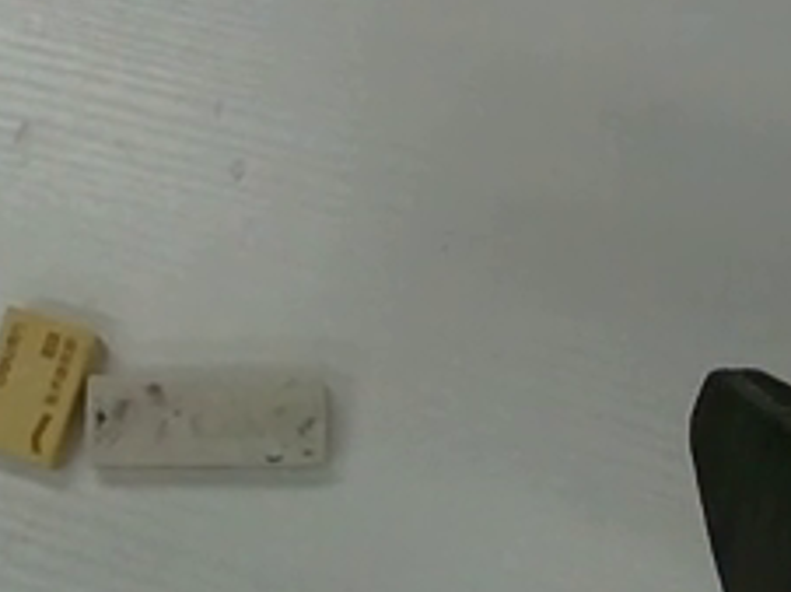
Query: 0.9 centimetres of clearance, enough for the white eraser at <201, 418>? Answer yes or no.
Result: No.
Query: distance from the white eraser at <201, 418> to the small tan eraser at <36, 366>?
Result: Looks like 3.9 centimetres.
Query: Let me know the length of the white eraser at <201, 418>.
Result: 5.3 centimetres end to end.
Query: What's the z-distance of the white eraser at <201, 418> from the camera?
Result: 30.8 centimetres.
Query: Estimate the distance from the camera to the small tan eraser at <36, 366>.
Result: The small tan eraser at <36, 366> sits about 30.9 centimetres away.
